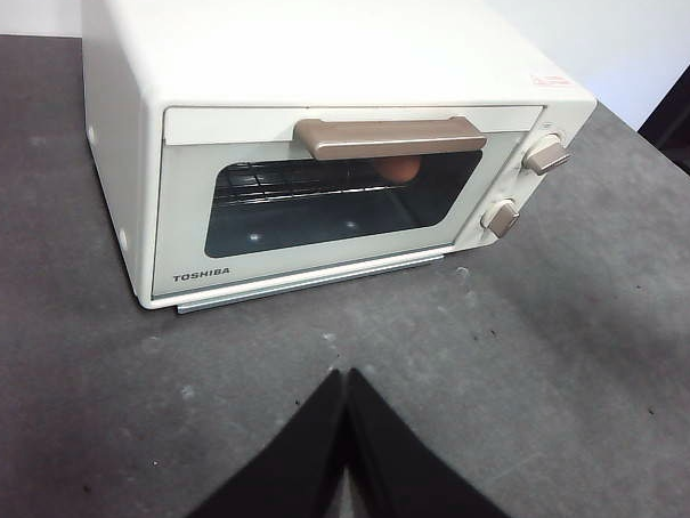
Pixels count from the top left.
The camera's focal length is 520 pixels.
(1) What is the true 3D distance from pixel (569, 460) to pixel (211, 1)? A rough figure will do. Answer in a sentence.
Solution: I get 44 centimetres.
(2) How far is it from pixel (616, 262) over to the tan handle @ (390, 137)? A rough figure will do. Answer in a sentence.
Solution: The distance is about 47 centimetres.
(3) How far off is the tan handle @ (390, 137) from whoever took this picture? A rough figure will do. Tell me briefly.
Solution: Looks like 32 centimetres.
